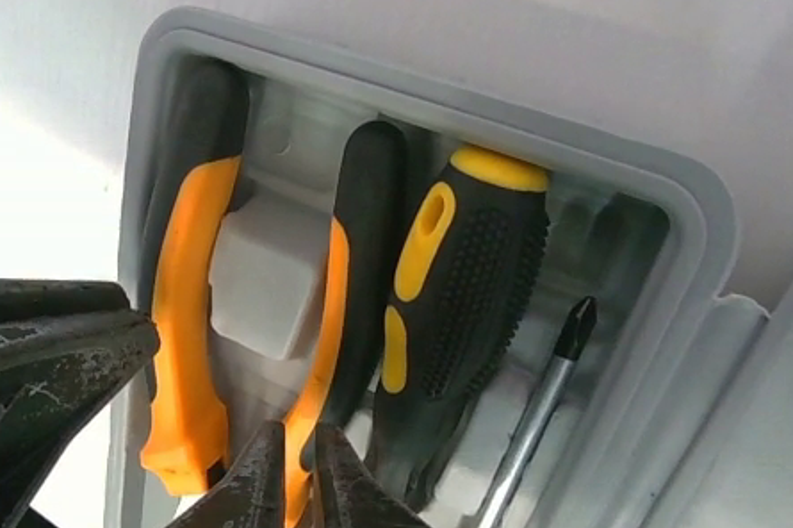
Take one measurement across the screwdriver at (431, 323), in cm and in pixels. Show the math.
Real size ~ 2.4 cm
Endpoints: (387, 309), (506, 348)
Apparent size = sqrt((506 - 387)**2 + (348 - 309)**2) = 125 px
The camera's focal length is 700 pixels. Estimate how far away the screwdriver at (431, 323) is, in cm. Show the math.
Depth = focal length * real size / apparent size = 700 * 2.4 / 125 = 13.4 cm
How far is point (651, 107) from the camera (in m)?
0.123
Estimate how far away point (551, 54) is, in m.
0.128
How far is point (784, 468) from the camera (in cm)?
12.2
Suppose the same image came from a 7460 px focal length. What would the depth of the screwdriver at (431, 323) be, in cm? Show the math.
Depth = focal length * real size / apparent size = 7460 * 2.4 / 125 = 143.2 cm
